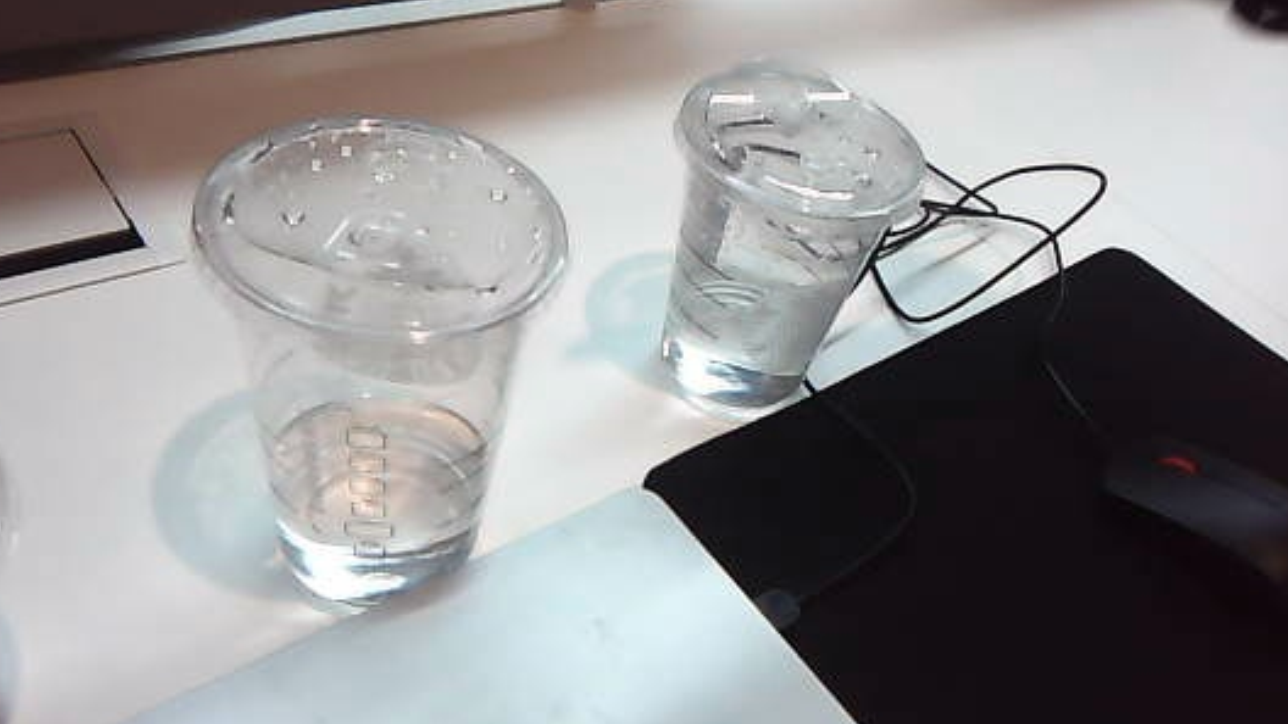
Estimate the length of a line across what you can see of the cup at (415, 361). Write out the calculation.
True span ~ 15.1 cm
Edges: (346, 117), (469, 551)
Apparent span = sqrt((469 - 346)**2 + (551 - 117)**2) = 451 px
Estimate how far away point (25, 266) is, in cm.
45.9
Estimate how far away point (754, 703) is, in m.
0.366
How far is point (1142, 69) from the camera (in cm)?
85.4
